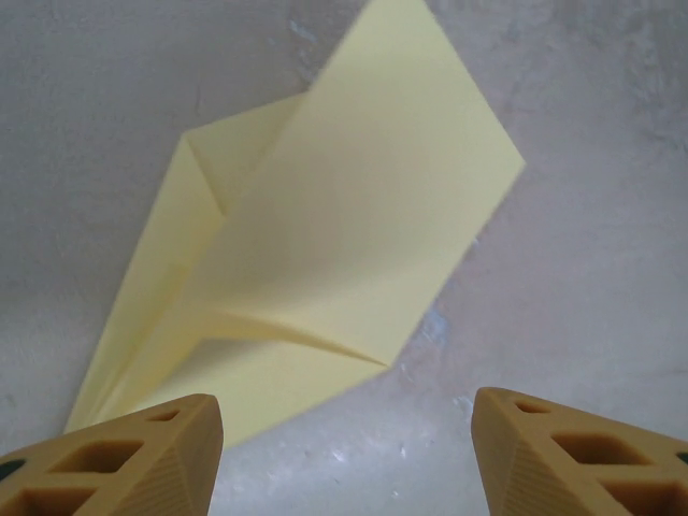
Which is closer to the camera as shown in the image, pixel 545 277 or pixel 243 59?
pixel 243 59

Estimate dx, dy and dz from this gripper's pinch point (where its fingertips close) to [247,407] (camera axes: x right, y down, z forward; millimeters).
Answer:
(-34, 21, 58)

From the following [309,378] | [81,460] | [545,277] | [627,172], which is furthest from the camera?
[627,172]

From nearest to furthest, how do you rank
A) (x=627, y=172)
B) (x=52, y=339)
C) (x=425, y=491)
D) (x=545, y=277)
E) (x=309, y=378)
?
(x=52, y=339)
(x=309, y=378)
(x=425, y=491)
(x=545, y=277)
(x=627, y=172)

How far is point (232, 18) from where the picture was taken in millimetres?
146

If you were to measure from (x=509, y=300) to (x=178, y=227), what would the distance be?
150 millimetres

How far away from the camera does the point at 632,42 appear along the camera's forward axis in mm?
227

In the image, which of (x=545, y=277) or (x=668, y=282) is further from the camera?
(x=668, y=282)

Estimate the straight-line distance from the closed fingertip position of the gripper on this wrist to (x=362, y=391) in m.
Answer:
0.08

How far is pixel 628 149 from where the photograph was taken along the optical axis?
0.749 ft

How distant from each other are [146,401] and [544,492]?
0.12m

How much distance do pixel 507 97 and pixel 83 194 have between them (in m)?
0.18

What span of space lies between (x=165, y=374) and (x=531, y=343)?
16.6cm

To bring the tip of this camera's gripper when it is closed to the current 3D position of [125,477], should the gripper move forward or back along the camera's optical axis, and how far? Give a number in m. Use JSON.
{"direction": "back", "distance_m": 0.034}

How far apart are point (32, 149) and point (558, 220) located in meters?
0.22

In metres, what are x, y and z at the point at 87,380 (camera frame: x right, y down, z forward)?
(-0.080, 0.040, 0.132)

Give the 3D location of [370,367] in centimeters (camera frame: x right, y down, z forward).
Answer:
(1.3, 4.6, 17.1)

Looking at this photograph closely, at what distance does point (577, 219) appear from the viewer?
0.704ft

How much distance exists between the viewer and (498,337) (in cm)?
19.7

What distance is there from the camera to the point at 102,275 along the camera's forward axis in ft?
0.44

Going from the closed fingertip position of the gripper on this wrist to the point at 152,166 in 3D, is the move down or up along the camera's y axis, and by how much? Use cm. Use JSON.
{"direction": "up", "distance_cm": 6.4}

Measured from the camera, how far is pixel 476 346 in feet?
0.63

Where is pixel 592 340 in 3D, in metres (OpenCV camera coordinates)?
(0.135, 0.045, 0.222)

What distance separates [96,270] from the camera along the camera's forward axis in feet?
0.43

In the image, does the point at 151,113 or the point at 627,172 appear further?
the point at 627,172

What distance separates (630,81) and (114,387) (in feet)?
0.94

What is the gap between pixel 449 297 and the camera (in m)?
0.18
